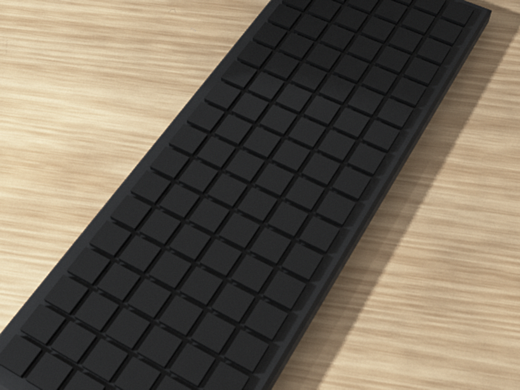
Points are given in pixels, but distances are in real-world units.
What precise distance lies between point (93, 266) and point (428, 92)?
22.2 centimetres

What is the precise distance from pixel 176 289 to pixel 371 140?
141 mm

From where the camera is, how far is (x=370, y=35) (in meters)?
0.52

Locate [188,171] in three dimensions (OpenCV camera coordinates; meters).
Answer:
(-0.040, -0.013, 0.458)

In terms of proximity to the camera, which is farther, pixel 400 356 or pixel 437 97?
pixel 437 97

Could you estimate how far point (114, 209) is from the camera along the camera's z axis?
44.8 cm

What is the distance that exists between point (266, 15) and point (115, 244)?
0.624ft

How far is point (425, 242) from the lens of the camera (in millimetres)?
451

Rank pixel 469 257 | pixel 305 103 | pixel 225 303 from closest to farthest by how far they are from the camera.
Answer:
pixel 225 303, pixel 469 257, pixel 305 103

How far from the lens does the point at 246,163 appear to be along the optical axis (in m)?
0.46

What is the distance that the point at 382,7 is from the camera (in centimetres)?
52.9

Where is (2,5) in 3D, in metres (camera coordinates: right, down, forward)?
(-0.175, -0.129, 0.557)

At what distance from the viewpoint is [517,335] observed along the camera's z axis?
0.42 metres

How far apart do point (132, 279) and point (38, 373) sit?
0.07 metres

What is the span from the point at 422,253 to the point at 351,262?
0.04 m

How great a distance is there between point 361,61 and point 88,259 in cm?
20.5

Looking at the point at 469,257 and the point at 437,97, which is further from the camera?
the point at 437,97

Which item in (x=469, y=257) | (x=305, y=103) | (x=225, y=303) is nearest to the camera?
(x=225, y=303)

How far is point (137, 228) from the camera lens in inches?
17.37

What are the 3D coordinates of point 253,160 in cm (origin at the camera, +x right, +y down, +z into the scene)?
(-0.3, -1.9, 46.2)

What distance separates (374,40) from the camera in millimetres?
516

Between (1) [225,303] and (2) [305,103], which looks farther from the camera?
(2) [305,103]

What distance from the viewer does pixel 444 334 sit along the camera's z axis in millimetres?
421
